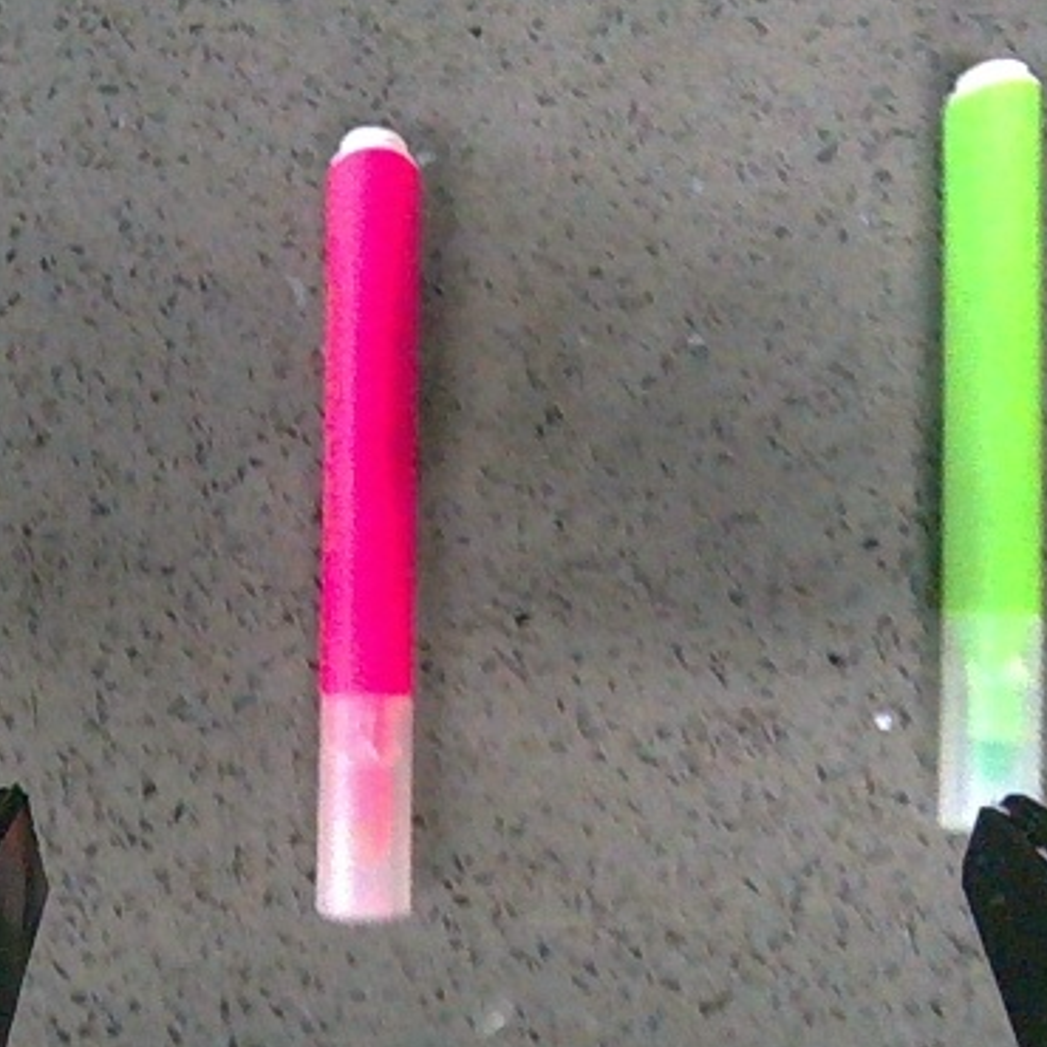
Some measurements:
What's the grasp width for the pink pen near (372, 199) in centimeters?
1.4 cm
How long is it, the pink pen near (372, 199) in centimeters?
12.7 cm
